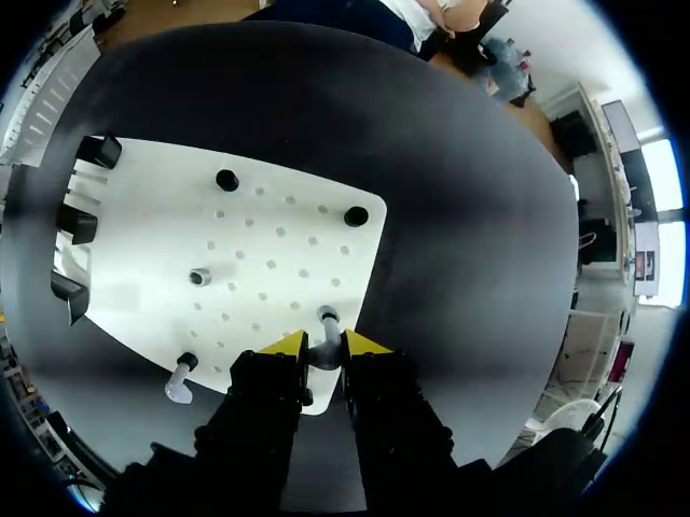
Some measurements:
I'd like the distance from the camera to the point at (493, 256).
Approximately 6.5 inches.

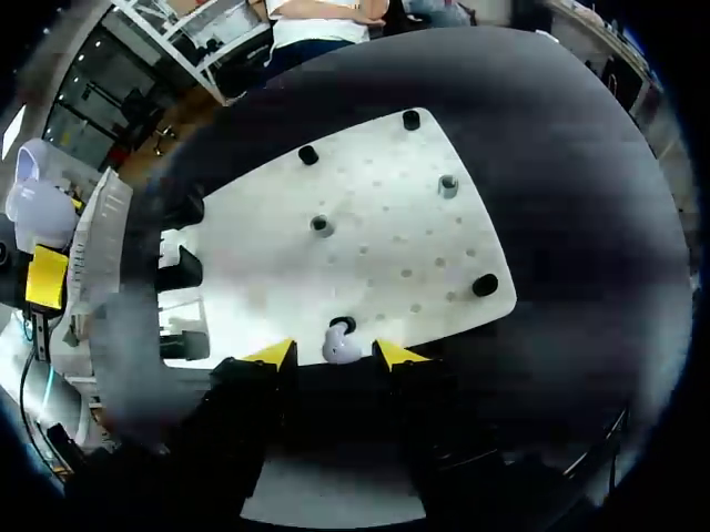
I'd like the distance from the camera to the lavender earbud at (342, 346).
Approximately 3.8 inches.

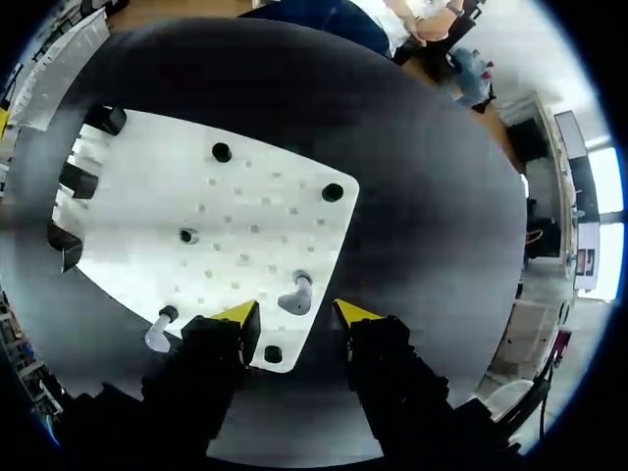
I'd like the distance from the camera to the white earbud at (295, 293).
Approximately 4.2 inches.

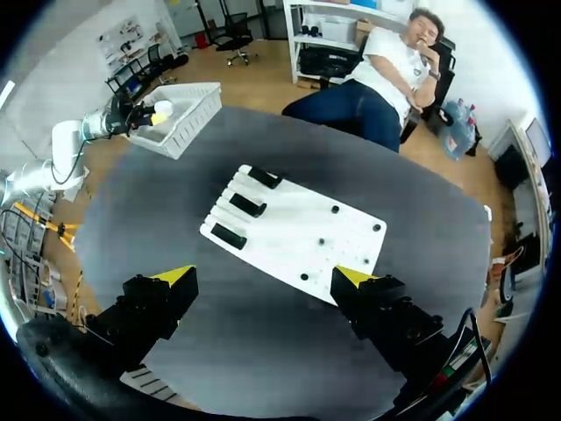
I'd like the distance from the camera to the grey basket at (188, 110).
Approximately 14.7 inches.

